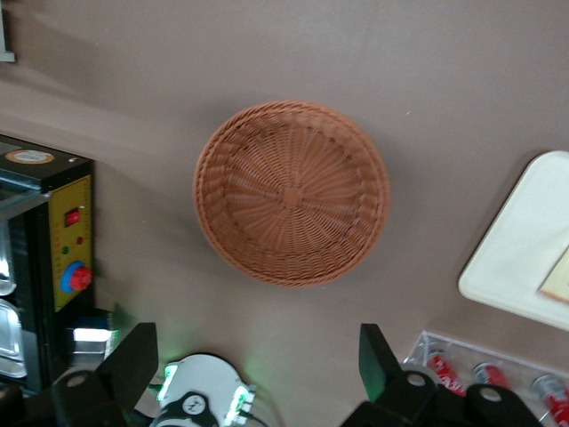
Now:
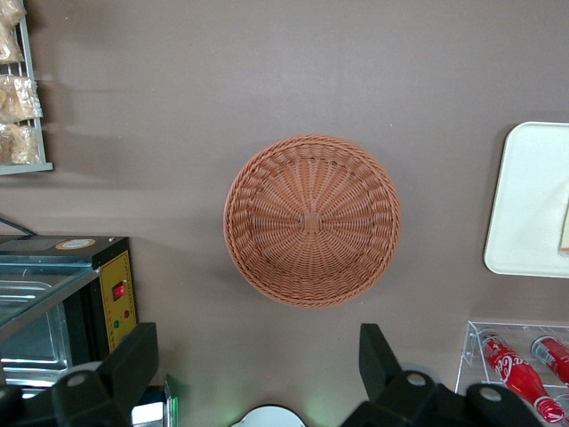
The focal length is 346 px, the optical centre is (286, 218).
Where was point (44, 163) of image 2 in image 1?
[3, 51]
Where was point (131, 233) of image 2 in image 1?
[97, 157]
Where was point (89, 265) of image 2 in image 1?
[37, 188]
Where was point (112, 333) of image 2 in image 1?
[59, 258]
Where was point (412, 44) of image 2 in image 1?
[464, 22]
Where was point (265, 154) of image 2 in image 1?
[255, 112]
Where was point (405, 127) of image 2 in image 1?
[423, 120]
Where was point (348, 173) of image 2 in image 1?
[343, 156]
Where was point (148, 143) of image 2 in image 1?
[128, 60]
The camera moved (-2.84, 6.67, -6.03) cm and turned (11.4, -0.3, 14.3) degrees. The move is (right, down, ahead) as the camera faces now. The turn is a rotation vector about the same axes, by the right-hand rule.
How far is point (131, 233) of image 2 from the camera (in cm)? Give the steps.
In image 1: (97, 157)
Lens distortion: small
Without the rotation = (97, 157) rotated by (-11.4, 0.3, -14.3) degrees = (99, 274)
Parallax in y = 274 − 233 = 41 px
Pixels from centre = 274 − 218 = 56 px
Depth = (focal length × move down − pixels from centre × move ahead) / parallax = (346 × 6.67 − 56 × (-6.03)) / 41 = (2307.82 − (-337.68)) / 41 = 2645.5 / 41 = 64.5 cm
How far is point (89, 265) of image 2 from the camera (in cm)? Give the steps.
In image 1: (37, 188)
Lens distortion: small
Without the rotation = (37, 188) rotated by (-11.4, 0.3, -14.3) degrees = (44, 320)
Parallax in y = 320 − 265 = 55 px
Pixels from centre = 320 − 218 = 102 px
Depth = (focal length × move down − pixels from centre × move ahead) / parallax = (346 × 6.67 − 102 × (-6.03)) / 55 = (2307.82 − (-615.06)) / 55 = 2922.88 / 55 = 53.1 cm
